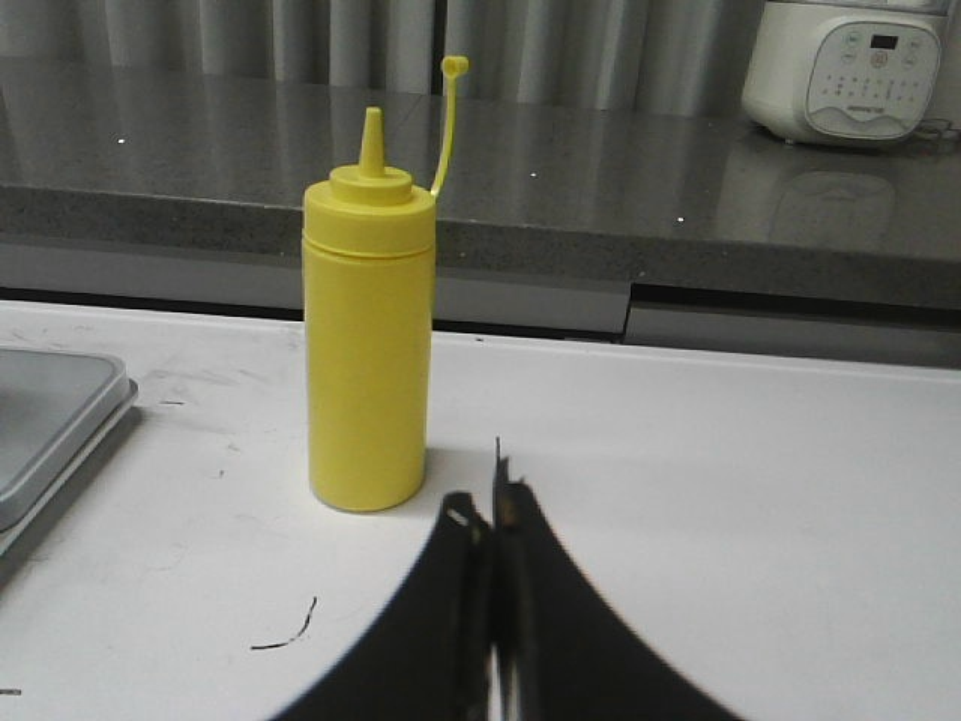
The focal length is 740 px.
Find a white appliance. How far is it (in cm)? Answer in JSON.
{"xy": [849, 68], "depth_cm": 87.9}
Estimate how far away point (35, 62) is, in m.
1.037
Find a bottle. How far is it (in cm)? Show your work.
Position in the image: (368, 362)
Opposite edges: (302, 273), (434, 287)
Apparent span = sqrt((434 - 302)**2 + (287 - 273)**2) = 133 px
Actual span ~ 6.3 cm
Depth = focal length * actual span / apparent span = 740 * 6.3 / 133 = 35.1 cm
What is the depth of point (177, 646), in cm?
31.0
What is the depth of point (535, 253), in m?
0.568
